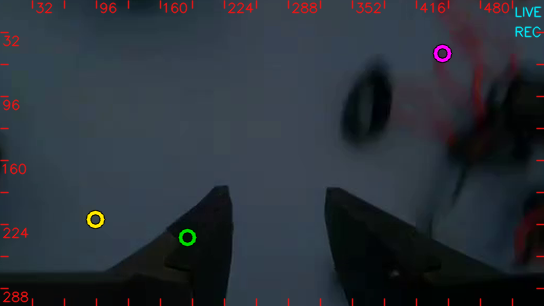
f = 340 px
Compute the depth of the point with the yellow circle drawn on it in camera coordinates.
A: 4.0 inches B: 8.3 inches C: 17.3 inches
B
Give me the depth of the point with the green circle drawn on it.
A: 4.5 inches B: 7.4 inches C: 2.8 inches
C
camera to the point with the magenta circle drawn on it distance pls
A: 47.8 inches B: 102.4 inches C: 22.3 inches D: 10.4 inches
D
